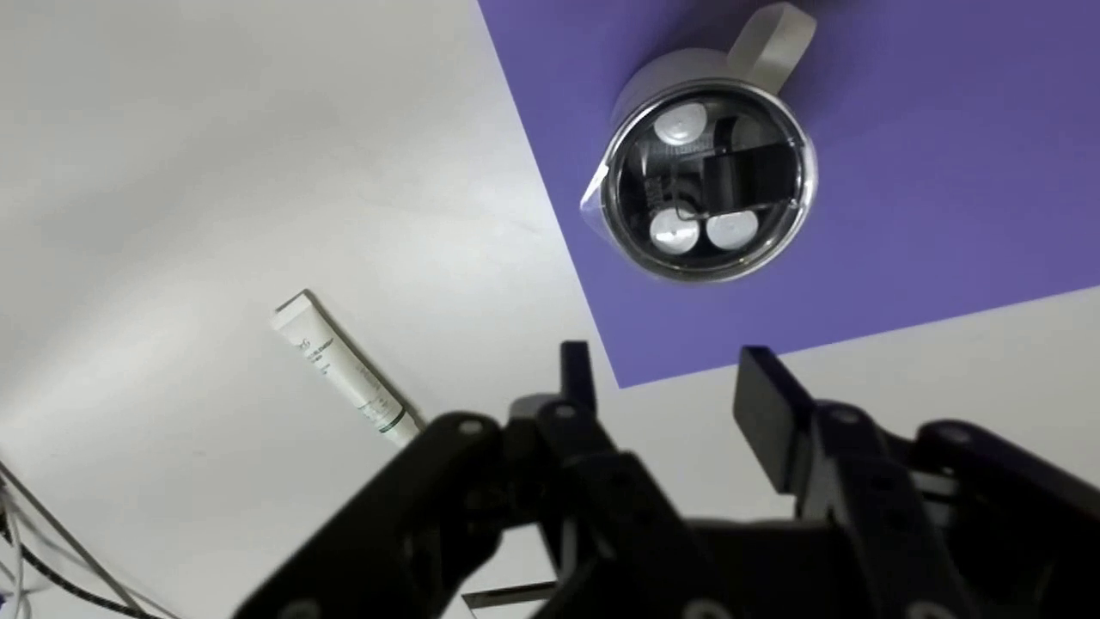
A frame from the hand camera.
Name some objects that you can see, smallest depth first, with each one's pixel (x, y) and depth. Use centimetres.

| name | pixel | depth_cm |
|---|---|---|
| white mug with lid | [704, 173] | 25.5 |
| purple paper sheet | [957, 143] | 32.6 |
| white tube | [300, 321] | 41.9 |

